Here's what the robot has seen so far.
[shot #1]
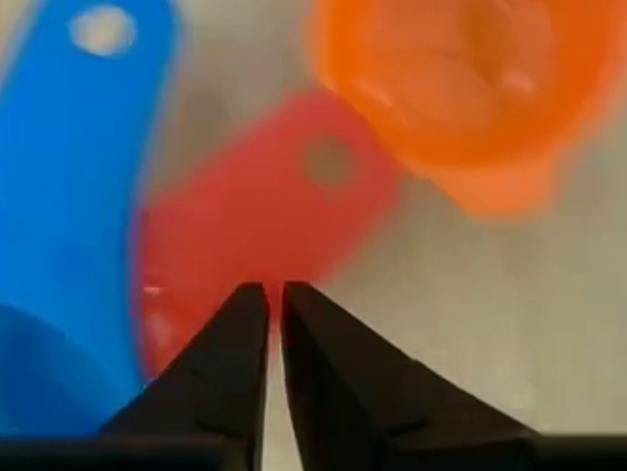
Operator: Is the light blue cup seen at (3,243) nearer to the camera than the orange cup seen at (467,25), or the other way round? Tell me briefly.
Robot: The light blue cup.
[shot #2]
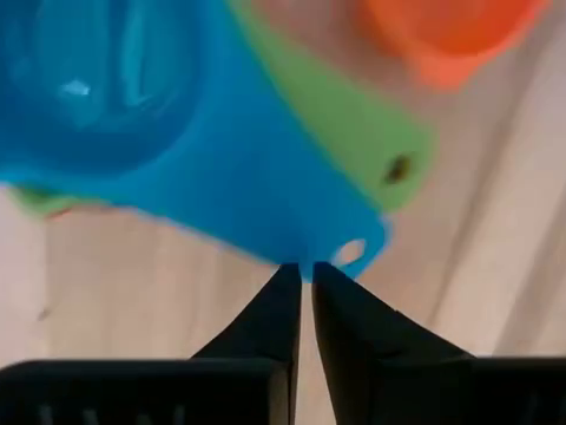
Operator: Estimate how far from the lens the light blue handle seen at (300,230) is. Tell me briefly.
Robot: Maybe 10.8 cm.
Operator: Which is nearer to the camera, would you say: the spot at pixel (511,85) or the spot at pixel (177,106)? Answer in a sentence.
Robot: The spot at pixel (177,106) is in front.
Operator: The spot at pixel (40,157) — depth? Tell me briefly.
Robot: 8.7 cm.
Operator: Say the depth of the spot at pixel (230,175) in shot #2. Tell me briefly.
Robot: Maybe 9.8 cm.
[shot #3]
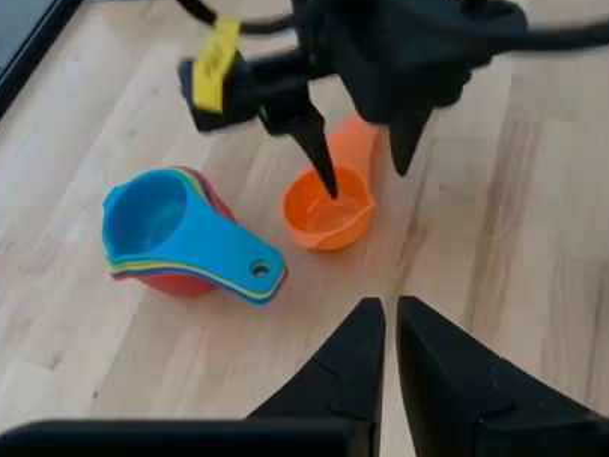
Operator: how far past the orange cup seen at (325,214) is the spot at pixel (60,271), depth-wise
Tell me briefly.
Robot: Something like 7.9 cm.
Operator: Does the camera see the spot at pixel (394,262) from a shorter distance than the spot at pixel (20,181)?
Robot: Yes.
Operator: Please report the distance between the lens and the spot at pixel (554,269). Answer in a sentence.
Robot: The spot at pixel (554,269) sits about 27.7 cm away.
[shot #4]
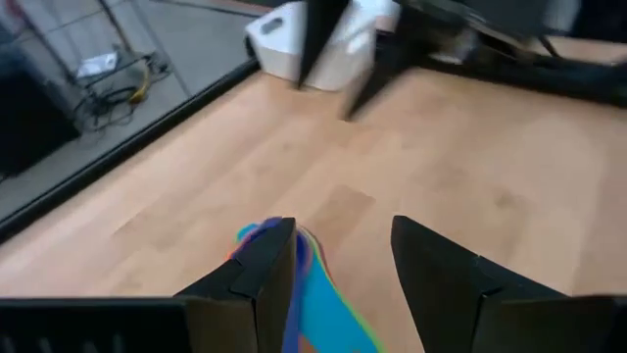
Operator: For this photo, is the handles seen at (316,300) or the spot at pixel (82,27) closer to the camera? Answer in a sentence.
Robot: The handles seen at (316,300) are in front.
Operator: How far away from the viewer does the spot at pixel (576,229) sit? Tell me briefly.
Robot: Approximately 29.6 cm.
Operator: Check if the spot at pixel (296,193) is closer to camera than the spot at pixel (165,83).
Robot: Yes.
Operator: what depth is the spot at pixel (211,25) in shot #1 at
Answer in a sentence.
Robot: That's 15.0 cm.
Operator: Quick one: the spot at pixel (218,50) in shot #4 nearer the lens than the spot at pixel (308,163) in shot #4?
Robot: No.
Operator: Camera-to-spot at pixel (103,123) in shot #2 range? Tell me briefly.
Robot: Approximately 9.9 cm.
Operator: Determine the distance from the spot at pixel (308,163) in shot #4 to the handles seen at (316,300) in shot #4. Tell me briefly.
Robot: Around 21.7 cm, point to point.
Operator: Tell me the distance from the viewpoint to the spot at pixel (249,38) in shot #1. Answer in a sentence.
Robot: I'd estimate 15.0 cm.
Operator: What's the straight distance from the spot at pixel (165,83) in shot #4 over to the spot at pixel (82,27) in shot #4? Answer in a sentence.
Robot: My estimate is 109.7 cm.
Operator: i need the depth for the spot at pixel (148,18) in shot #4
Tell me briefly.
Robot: Estimated at 353.1 cm.
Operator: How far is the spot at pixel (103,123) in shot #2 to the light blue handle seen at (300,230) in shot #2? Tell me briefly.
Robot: Just about 6.0 cm.
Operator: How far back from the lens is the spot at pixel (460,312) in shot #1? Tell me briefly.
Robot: Looks like 16.2 cm.
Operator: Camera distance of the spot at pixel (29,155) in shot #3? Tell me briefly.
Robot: Close to 52.1 cm.
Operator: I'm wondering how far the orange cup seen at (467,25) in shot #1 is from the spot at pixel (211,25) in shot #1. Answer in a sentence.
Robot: I'd say 6.1 cm.
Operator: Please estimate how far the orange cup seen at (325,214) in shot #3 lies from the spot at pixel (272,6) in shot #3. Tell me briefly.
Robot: Looks like 26.4 cm.
